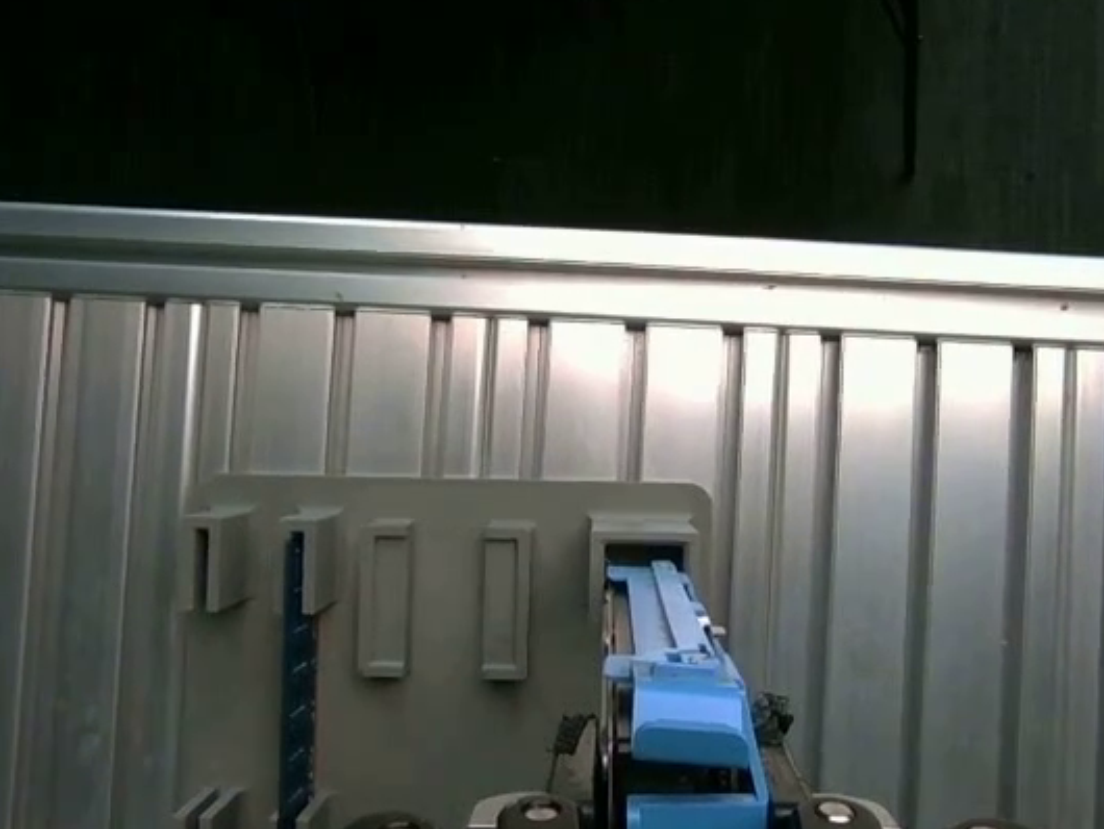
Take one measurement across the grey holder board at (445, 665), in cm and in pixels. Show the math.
Physical size ≈ 13.4 cm
Edge pixels: (444, 827), (447, 479)
Apparent size = √((447 − 444)² + (827 − 479)²) = 348 px
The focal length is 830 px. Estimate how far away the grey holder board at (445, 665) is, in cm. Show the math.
Distance from the camera = focal length × physical size / apparent size = 830 × 13.4 / 348 = 32.0 cm
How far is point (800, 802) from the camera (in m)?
0.12
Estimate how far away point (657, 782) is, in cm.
12.8
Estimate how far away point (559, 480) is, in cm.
33.0
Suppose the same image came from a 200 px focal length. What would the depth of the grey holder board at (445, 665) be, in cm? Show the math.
Distance from the camera = focal length × physical size / apparent size = 200 × 13.4 / 348 = 7.7 cm
